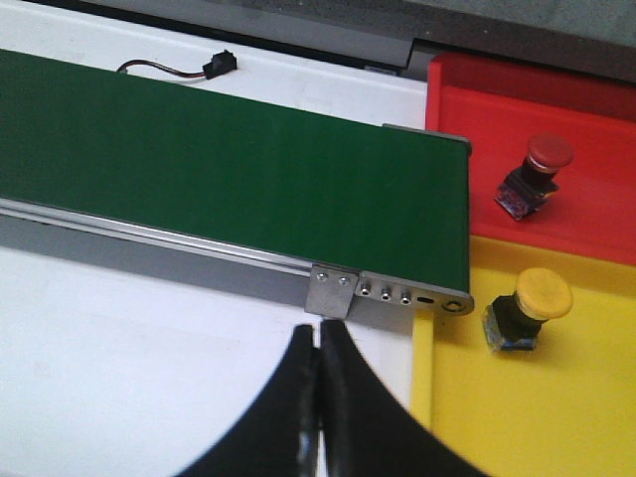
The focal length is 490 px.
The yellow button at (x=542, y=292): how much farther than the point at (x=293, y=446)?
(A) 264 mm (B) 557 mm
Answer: A
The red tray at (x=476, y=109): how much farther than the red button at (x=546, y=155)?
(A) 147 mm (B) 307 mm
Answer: A
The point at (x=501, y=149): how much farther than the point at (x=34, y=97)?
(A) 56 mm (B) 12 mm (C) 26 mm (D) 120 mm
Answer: D
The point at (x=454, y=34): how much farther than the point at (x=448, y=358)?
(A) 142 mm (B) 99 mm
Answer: A
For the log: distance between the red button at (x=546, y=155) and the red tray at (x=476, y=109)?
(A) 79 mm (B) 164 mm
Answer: B
